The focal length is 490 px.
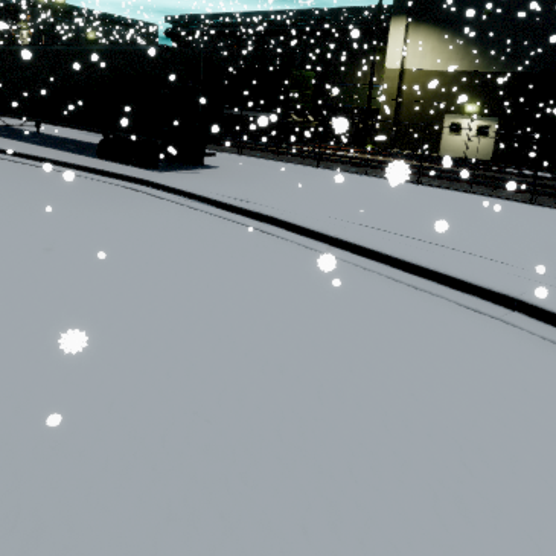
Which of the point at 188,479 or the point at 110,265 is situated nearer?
the point at 188,479

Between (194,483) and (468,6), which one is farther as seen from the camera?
(468,6)

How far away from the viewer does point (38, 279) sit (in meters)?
6.65

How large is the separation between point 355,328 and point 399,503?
2634 millimetres

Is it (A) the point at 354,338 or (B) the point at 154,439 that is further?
(A) the point at 354,338

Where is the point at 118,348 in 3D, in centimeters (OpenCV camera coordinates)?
(-165, 68, 513)

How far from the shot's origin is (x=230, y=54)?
38.0m

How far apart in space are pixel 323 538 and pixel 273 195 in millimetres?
9800

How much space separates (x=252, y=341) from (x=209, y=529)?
7.98ft

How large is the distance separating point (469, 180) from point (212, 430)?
15458 millimetres

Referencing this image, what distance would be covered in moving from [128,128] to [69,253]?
27.5 feet

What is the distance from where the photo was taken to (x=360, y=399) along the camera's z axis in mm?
4618

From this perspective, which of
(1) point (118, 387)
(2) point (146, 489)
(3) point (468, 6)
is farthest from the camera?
(3) point (468, 6)

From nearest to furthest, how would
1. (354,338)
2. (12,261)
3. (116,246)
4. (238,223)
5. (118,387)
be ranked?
(118,387) < (354,338) < (12,261) < (116,246) < (238,223)

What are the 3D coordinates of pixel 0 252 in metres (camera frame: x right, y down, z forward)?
(-4.31, -0.44, 7.54)

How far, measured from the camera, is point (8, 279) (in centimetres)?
656

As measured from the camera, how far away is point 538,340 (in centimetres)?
613

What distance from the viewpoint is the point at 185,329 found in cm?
563

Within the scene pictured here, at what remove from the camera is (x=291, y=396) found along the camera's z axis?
4589mm

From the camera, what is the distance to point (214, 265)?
774 cm

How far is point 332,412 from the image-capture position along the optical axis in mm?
4426

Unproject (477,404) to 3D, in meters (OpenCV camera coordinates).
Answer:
(1.85, 1.14, 4.73)

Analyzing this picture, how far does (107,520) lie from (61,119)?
55.6 ft
